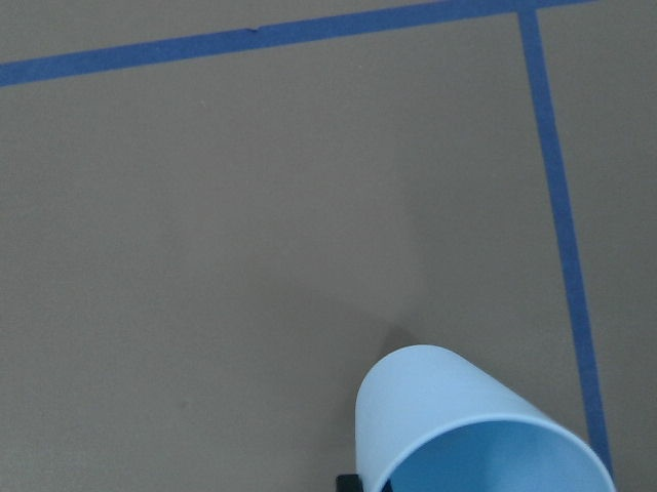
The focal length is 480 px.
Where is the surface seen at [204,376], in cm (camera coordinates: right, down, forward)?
(-5.8, 6.0, 22.3)

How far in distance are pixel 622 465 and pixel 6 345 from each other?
0.307 metres

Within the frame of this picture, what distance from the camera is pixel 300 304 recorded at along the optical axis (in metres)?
0.227

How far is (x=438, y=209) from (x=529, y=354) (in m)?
0.086

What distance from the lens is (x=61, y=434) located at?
0.711 feet

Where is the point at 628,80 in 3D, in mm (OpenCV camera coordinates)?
(154, -86, 243)

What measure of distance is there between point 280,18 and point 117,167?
0.102 m

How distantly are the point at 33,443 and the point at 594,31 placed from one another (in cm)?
33.6

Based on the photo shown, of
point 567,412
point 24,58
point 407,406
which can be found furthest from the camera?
point 567,412

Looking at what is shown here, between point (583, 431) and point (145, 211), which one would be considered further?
point (583, 431)

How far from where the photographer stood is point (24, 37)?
21.2 centimetres

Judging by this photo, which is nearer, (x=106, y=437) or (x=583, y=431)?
(x=106, y=437)

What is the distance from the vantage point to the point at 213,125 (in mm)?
221

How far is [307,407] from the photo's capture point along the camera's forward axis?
228 mm

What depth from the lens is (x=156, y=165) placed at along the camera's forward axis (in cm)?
21.9

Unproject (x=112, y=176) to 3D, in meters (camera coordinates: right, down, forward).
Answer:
(-0.098, -0.032, 0.217)

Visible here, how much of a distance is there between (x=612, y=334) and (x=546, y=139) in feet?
0.346

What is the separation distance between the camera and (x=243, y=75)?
22.2 centimetres

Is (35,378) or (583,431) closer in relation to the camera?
(35,378)

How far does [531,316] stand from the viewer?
23.9cm

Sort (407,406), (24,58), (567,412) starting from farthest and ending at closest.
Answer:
(567,412) > (24,58) > (407,406)

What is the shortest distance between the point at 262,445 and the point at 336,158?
0.463 feet

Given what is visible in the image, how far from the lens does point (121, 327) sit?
21.9cm
